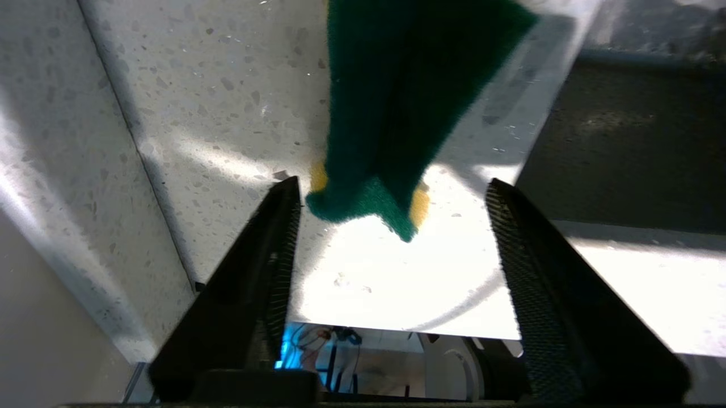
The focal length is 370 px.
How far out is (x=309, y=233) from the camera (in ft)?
0.59

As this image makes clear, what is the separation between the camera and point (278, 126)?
140mm

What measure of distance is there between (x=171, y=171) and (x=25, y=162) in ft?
0.18

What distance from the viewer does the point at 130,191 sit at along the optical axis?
5.79 inches

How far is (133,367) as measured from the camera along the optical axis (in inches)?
7.52

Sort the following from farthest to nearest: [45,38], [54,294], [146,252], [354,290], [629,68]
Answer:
[629,68], [354,290], [146,252], [54,294], [45,38]

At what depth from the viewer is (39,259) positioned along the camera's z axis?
0.12 metres

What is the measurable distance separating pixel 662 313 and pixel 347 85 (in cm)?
22.7

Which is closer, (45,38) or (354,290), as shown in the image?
(45,38)

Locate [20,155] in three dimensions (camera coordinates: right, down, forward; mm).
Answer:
(-96, -15, 101)

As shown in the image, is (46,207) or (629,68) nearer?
(46,207)

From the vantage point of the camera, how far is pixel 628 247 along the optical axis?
18.1 centimetres

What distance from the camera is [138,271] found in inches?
6.28

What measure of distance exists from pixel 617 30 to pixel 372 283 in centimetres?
30.6

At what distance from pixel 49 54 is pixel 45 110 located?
16 millimetres

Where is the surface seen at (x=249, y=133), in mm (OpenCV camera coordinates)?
(-45, -29, 143)

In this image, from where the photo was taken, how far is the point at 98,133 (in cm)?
12.6
